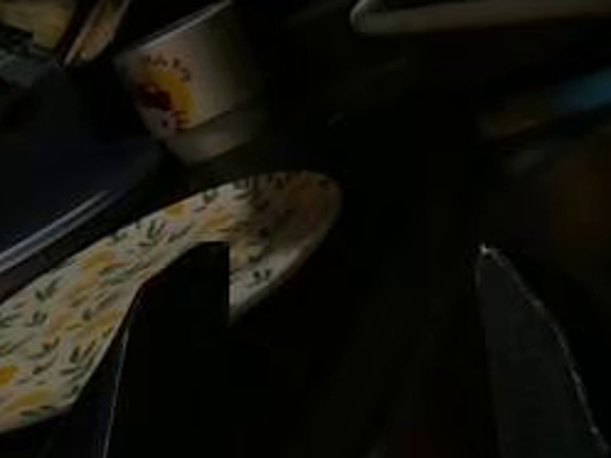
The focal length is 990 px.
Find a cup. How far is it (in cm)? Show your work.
Position in the image: (195, 82)
Edge pixels: (141, 117), (254, 61)
Size in pixels = √((254 − 141)² + (117 − 61)²) = 126 px
Actual size ≈ 7.4 cm
Depth = focal length × actual size ÷ size in pixels = 990 × 7.4 ÷ 126 = 58.1 cm
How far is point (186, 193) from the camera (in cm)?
53.8
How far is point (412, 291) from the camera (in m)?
0.344
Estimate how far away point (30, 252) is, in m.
0.526
